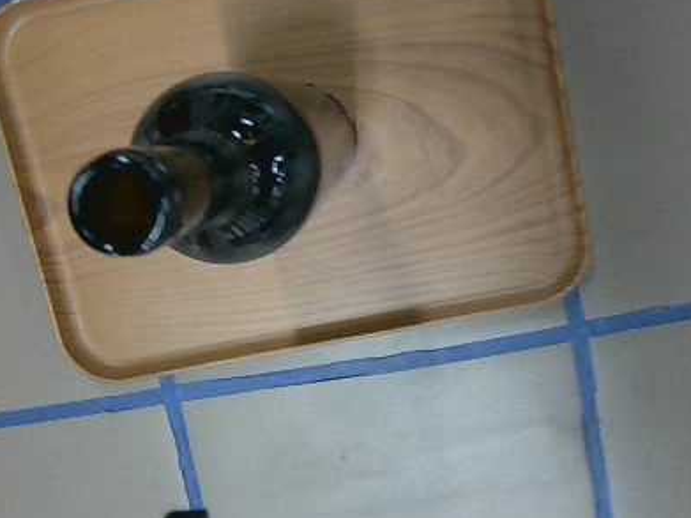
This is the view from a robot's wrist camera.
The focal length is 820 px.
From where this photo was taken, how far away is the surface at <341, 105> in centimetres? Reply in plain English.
Roughly 45.0 centimetres.
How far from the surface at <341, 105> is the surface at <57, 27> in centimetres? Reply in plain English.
16.4 centimetres or so.
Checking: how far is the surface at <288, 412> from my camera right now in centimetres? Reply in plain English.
Maybe 49.4 centimetres.
